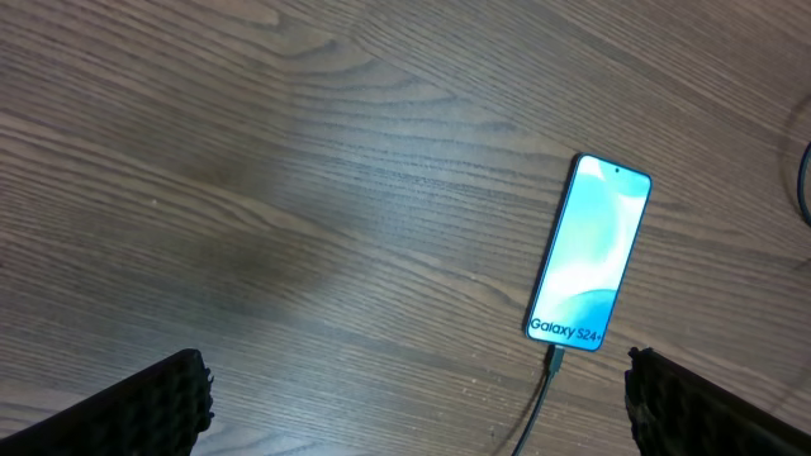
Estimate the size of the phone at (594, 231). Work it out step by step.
Physical size ≈ 15.5 cm
Edge pixels: (559, 343), (616, 164)
Size in the image = √((616 - 559)² + (343 - 164)²) = 188 px
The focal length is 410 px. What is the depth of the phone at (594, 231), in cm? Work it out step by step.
Depth = focal length × physical size / size in the image = 410 × 15.5 / 188 = 33.8 cm
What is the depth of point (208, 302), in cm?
28.4
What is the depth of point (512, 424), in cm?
35.4
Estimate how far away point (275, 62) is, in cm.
27.4
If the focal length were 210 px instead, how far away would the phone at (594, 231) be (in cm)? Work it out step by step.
Depth = focal length × physical size / size in the image = 210 × 15.5 / 188 = 17.3 cm
